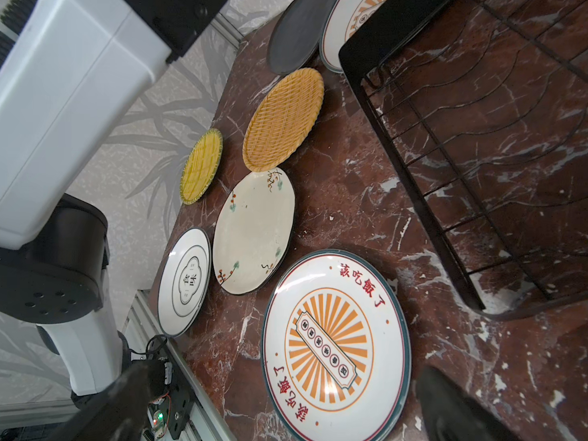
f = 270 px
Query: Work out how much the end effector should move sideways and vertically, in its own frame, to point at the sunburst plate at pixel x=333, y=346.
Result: Right 6.0 centimetres, then down 14.7 centimetres
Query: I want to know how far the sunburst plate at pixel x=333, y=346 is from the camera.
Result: 28.3 centimetres
